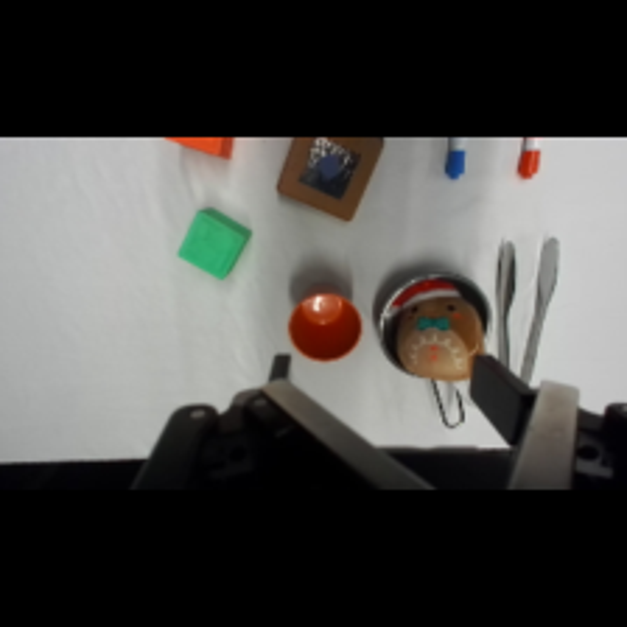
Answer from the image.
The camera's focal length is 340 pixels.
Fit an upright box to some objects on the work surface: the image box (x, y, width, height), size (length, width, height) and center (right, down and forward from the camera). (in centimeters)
- orange cup: [288, 294, 73, 67]; [8.3, 6.4, 6.3]; [1.3, 1.5, 42.5] cm

